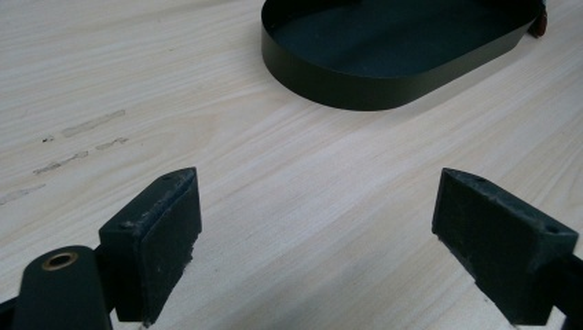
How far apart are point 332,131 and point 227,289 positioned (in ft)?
0.401

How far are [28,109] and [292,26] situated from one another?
0.219 metres

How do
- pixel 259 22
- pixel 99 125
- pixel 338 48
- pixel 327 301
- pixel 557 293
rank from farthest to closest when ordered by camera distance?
pixel 259 22, pixel 338 48, pixel 99 125, pixel 327 301, pixel 557 293

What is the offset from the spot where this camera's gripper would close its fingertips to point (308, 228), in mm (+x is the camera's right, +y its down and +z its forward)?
(0, 28, 51)

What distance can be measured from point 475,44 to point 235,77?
0.236m

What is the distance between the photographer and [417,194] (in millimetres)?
182

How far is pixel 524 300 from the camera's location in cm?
6.8

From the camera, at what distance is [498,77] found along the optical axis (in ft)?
0.860

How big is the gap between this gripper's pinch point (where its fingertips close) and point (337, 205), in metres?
0.065

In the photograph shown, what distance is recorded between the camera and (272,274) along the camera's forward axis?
14.9 cm

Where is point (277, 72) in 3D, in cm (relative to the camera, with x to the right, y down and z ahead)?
(-1.2, -7.4, 23.6)

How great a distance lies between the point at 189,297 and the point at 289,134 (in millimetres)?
116

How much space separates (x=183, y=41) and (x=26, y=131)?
0.136 m

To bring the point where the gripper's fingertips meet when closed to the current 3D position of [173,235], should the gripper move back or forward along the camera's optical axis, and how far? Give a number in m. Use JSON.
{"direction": "back", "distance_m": 0.035}

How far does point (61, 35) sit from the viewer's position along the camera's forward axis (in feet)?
0.844

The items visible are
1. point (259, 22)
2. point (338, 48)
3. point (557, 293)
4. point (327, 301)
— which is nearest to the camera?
point (557, 293)

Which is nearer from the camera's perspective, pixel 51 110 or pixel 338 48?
pixel 51 110

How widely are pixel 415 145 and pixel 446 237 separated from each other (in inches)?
4.98

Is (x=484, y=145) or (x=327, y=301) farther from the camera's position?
(x=484, y=145)

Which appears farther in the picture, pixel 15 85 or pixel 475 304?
pixel 15 85

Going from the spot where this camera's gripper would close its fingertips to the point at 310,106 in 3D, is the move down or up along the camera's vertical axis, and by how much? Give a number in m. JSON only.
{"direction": "up", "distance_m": 0.051}

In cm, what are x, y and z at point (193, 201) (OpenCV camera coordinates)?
(-2.9, 1.1, 8.8)

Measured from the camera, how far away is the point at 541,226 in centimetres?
6.4

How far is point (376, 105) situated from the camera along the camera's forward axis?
0.727ft

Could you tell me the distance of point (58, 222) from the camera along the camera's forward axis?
6.22 inches

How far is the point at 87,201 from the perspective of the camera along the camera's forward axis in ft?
0.545

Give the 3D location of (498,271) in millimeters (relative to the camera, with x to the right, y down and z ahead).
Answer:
(52, 27, 74)
